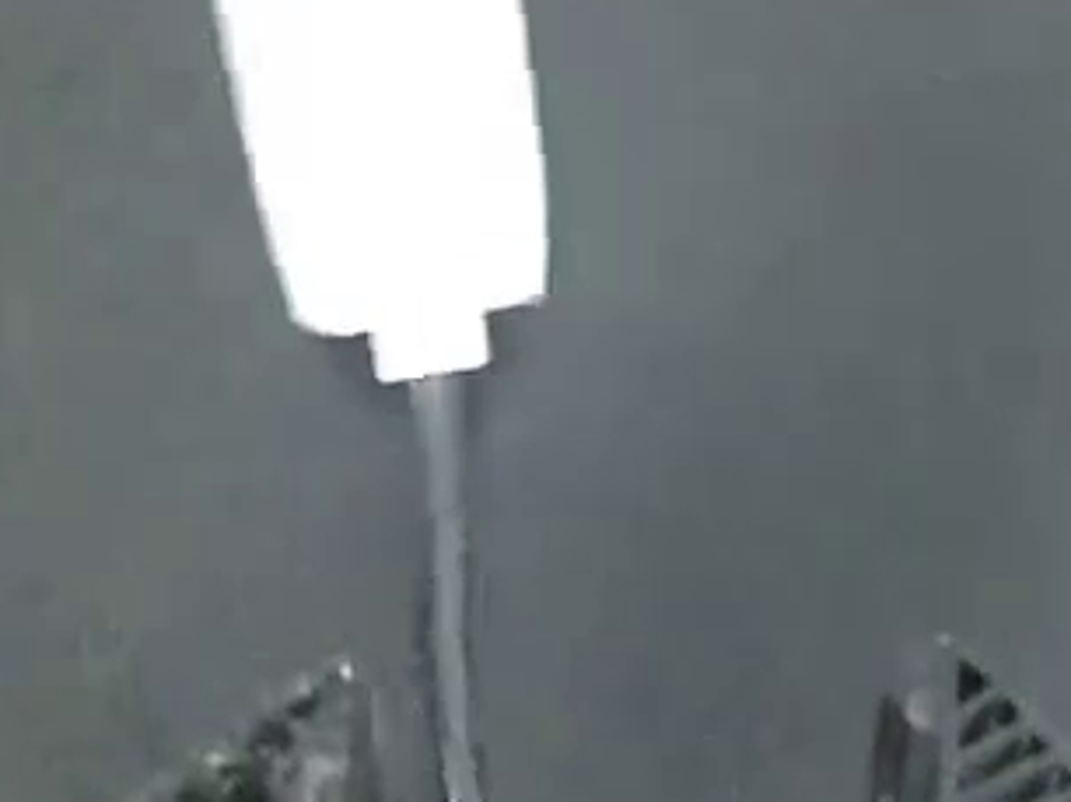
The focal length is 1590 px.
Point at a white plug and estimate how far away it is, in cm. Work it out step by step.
Position in the image: (376, 29)
Edge pixels: (251, 165), (535, 124)
Size in the image = sqrt((535 - 251)^2 + (165 - 124)^2) = 287 px
Actual size: about 3.8 cm
Depth = focal length * actual size / size in the image = 1590 * 3.8 / 287 = 21.1 cm
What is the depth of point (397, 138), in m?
0.205
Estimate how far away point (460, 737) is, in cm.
22.6
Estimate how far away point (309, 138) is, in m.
0.203
